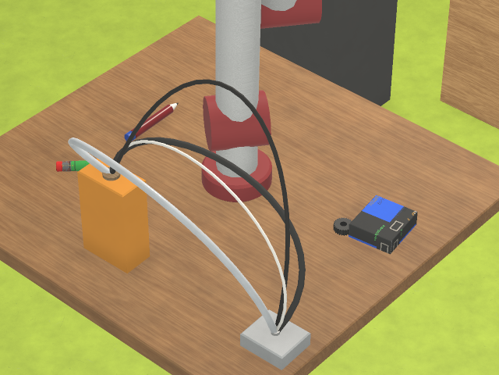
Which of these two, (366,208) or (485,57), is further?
(485,57)

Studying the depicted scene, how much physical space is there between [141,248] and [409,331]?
1.373m

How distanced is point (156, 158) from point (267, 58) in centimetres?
34.1

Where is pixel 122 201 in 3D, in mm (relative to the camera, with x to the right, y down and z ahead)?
(-186, 21, 2268)

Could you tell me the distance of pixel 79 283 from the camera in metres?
2.342

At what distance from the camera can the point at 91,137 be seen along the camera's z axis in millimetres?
2618

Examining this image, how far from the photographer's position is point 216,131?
2407mm

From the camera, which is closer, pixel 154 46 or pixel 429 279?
pixel 154 46

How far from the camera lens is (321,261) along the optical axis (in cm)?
238.3

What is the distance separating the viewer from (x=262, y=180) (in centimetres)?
248.2

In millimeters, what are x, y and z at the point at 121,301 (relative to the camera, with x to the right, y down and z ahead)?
(-190, 170, 2313)

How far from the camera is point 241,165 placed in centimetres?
246.8

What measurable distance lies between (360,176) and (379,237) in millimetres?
180

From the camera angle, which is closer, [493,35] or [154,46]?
[154,46]

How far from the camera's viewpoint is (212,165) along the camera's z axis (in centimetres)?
250.7

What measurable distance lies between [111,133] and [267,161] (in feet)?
0.946

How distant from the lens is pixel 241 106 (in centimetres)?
238.9
